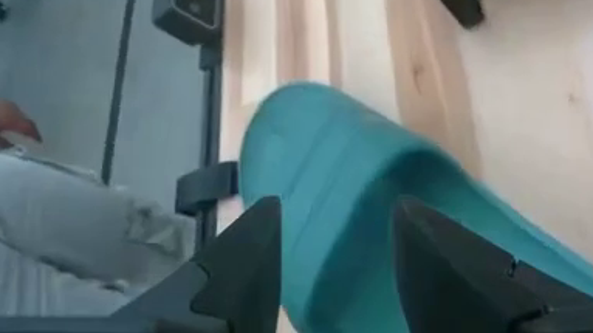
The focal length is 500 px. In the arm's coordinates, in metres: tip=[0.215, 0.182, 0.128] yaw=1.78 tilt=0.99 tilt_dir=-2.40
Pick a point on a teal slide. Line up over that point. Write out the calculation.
Teal slide: at (330, 157)
Where the gripper would land: (523, 288)
Offset right in the picture ≈ -0.058 m
Offset up in the picture ≈ 0.055 m
Picture right, in the arm's axes = (cos(yaw), sin(yaw)) = (cos(1.78), sin(1.78)) = (-0.208, 0.978)
Picture up, in the arm's axes = (-sin(yaw), cos(yaw)) = (-0.978, -0.208)
Move = offset right × picture right + offset up × picture up = -0.058 × (-0.208, 0.978) + 0.055 × (-0.978, -0.208) = (-0.042, -0.068) m
Goal = tip + move = (0.215, 0.182) + (-0.042, -0.068) = (0.173, 0.114) m
Distance to move = √((-0.042)² + (-0.068)²) = 0.080 m
Lined up to begin with (within 0.02 m)? 0.080 ≥ 0.02, so no
